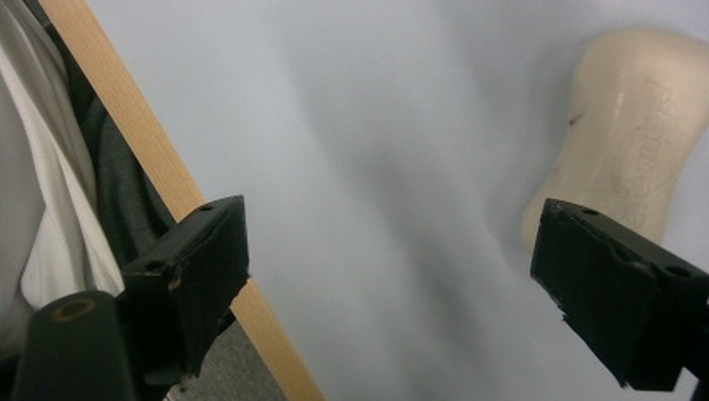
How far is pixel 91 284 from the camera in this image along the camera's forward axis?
241 mm

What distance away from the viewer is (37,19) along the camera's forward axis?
0.222 meters

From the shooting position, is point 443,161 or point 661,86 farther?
point 443,161

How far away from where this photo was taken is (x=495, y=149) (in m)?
0.163

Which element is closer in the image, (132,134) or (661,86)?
(661,86)

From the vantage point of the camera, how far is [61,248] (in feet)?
0.750

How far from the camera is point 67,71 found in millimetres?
229

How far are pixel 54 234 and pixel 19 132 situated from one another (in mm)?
64

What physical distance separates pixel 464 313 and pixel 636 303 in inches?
4.71

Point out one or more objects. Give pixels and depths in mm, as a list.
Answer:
- soap (627, 142): 127 mm

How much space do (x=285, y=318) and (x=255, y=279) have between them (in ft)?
0.084

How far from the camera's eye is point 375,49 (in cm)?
16.0

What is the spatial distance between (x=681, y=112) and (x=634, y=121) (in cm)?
1.4

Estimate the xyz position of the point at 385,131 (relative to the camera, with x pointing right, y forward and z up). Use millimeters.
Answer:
(14, 166, 31)

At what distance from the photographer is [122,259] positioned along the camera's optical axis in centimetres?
24.1

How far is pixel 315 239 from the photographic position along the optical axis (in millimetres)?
179

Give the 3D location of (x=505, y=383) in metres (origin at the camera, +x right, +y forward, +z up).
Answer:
(0.077, 0.183, -0.093)

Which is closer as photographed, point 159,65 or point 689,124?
point 689,124
